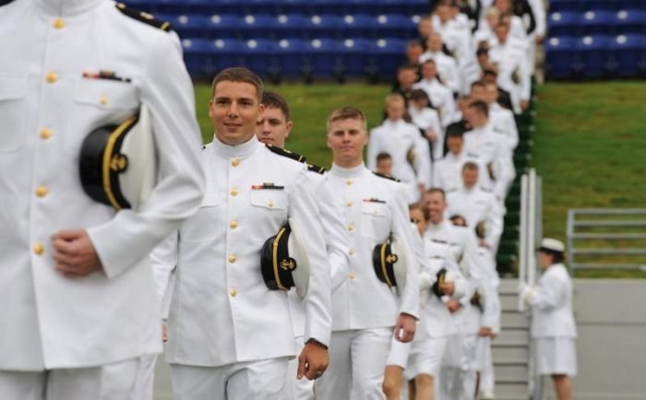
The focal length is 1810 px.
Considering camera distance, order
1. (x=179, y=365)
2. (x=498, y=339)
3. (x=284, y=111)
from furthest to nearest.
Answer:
(x=498, y=339), (x=284, y=111), (x=179, y=365)

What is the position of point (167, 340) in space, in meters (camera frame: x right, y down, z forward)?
(-0.64, 0.57, 7.38)

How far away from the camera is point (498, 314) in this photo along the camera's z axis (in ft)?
57.6

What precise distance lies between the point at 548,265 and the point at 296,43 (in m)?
13.0

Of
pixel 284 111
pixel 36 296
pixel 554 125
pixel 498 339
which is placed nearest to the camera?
pixel 36 296

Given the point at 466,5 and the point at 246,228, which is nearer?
the point at 246,228

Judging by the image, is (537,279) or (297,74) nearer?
(537,279)

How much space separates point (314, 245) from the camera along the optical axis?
24.5 ft

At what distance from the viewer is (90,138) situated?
5.16 metres

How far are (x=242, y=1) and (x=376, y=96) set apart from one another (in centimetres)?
493

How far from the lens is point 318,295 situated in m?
7.43

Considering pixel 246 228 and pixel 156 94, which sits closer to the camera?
pixel 156 94

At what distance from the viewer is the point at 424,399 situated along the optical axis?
1443 cm

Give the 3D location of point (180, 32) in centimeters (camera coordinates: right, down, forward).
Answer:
(-254, -299, 3222)

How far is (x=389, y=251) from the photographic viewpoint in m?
10.6

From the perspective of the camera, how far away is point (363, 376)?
10195mm

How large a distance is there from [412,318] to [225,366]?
9.52 ft

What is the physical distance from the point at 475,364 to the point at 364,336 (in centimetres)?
651

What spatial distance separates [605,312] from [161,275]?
43.2ft

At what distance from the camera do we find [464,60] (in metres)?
25.2

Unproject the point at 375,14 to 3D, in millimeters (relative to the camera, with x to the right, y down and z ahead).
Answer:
(903, -3221, 31281)

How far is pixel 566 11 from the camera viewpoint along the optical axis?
102ft

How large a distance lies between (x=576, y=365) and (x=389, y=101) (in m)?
3.61
